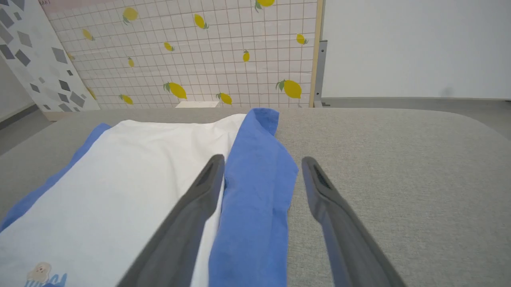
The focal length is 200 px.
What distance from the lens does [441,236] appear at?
0.638 ft

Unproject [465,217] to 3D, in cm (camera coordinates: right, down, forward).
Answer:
(23.3, 8.4, 20.8)

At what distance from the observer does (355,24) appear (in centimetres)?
84.4

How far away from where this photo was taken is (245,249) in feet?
0.589

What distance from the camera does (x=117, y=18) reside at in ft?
2.764

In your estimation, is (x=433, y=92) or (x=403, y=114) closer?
(x=403, y=114)

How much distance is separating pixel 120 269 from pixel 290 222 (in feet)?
0.619

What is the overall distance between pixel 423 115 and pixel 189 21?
2.826 feet

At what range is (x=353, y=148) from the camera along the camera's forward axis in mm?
311

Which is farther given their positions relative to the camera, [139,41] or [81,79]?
[81,79]

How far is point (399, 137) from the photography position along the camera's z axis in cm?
32.8

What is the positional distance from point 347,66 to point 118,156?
1.002 m

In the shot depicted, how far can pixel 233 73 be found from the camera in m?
0.910

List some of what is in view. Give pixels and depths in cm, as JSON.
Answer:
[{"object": "garment", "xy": [120, 180], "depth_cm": 29.2}]

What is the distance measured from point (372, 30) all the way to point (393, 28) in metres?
0.091

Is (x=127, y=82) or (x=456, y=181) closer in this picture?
(x=456, y=181)

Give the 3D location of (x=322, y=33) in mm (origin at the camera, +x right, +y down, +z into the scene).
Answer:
(300, -495, 881)

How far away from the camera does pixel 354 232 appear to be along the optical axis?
65mm
